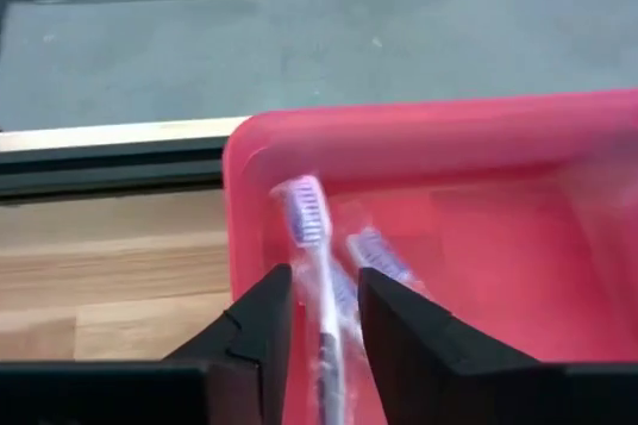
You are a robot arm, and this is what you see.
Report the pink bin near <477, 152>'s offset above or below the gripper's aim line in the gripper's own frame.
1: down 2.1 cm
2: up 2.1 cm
2
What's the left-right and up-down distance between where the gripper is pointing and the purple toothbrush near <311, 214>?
left 0.2 cm and up 0.1 cm
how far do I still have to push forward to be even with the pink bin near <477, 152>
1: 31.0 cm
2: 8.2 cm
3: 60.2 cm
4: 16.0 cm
2
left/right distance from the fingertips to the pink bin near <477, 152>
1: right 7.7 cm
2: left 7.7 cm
1
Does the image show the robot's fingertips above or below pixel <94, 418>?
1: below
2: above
2
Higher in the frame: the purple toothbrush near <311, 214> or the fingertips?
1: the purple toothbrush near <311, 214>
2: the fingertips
1
